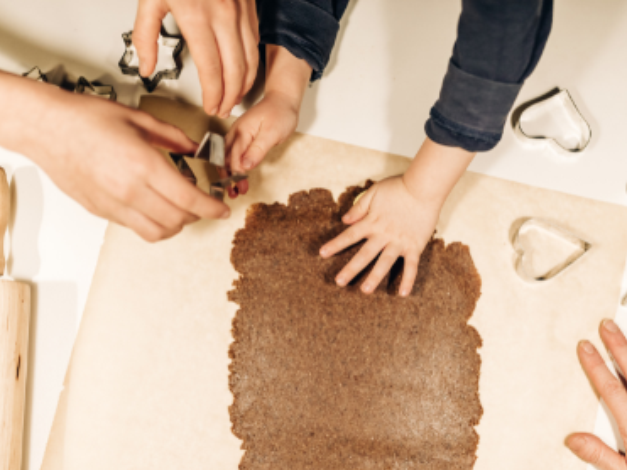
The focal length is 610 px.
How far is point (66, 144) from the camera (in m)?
0.32
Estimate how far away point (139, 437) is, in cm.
42.5
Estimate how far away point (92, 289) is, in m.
0.43
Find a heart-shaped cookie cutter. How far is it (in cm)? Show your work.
Location: (550, 141)
Edge pixels: (512, 114), (590, 129)
Span in the image = sqrt((590 - 512)^2 + (129 - 114)^2) = 79 px
True span: about 5.9 cm
Distance from the camera = focal length * true span / span in the image = 610 * 5.9 / 79 = 45.6 cm
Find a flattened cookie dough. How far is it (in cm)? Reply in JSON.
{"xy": [347, 364], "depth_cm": 43.6}
